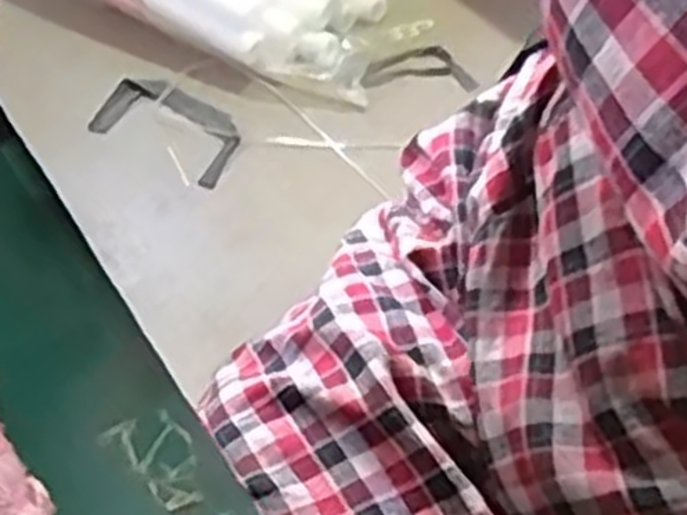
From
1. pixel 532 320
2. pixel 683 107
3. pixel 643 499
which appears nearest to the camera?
pixel 683 107

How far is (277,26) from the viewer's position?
1.364 meters

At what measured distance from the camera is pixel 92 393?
9.84 inches

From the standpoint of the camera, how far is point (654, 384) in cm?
33.1

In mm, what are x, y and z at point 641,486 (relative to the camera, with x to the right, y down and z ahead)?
(93, 73, 331)

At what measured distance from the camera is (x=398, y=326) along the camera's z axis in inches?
15.86

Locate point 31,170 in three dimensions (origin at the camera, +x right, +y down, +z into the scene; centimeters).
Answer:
(-9.6, -2.7, 30.1)

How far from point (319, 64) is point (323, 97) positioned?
0.048m

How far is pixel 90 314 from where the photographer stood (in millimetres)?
270

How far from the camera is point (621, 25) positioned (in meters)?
0.228

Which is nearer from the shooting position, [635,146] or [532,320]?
[635,146]

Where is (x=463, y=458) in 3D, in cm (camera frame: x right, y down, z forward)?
(4.4, 7.6, 38.5)

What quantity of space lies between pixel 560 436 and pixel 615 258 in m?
0.062

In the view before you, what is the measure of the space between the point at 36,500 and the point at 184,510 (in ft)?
0.161

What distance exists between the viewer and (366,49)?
145.8cm

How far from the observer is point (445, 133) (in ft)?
1.447

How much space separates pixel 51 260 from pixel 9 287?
1.5 cm

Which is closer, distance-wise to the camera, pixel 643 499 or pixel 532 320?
pixel 643 499

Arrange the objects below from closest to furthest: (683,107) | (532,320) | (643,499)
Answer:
(683,107) → (643,499) → (532,320)

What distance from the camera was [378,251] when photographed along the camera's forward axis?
451 millimetres

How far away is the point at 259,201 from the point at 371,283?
872 mm

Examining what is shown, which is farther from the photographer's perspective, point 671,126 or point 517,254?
point 517,254
